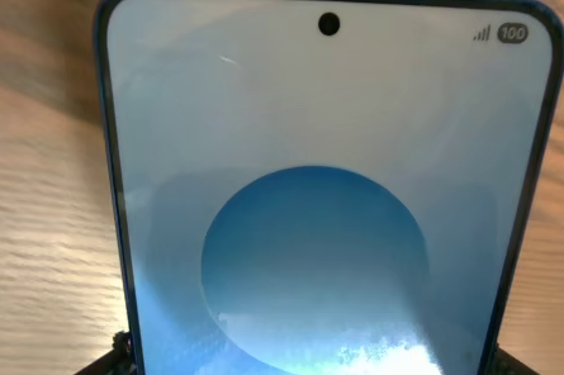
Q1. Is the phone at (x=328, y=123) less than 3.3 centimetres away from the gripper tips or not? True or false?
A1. false

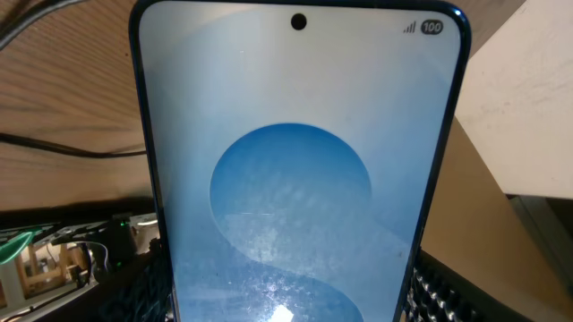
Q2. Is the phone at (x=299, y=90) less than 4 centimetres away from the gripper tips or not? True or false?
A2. false

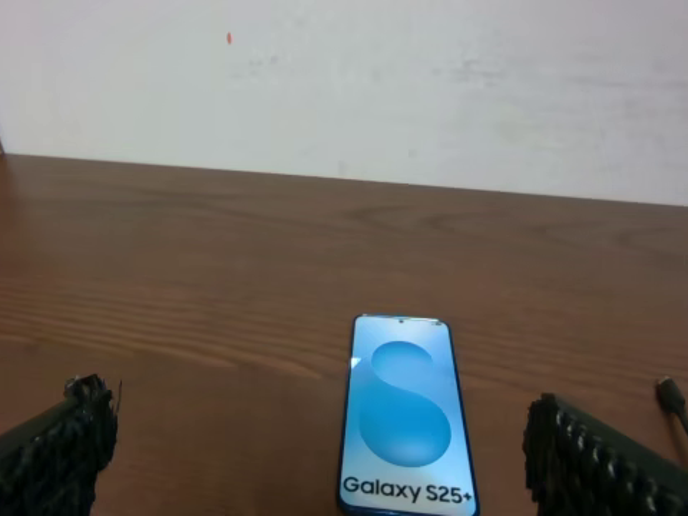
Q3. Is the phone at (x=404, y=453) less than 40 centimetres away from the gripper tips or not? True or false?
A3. true

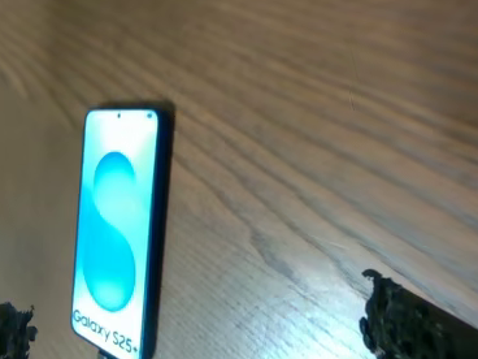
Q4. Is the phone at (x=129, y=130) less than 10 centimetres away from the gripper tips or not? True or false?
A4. false

